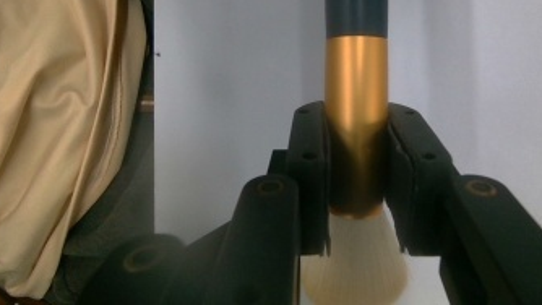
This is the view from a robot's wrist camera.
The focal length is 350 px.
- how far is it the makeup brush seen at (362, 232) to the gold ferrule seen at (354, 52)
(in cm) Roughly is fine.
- About 4cm apart.
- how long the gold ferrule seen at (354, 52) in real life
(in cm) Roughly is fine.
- 4cm end to end.
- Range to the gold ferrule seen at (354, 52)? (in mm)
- The camera is 76mm from the gold ferrule seen at (354, 52).
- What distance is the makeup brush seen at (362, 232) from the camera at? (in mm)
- About 80mm from the camera.
